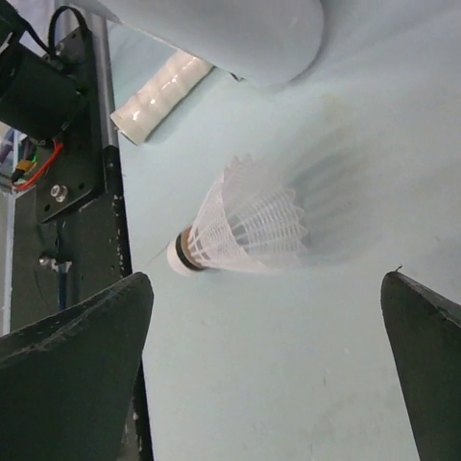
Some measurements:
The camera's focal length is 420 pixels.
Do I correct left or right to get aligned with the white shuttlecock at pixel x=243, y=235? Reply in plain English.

Confirmed: left.

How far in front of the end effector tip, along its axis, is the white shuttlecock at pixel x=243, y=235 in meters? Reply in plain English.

0.052 m or so.

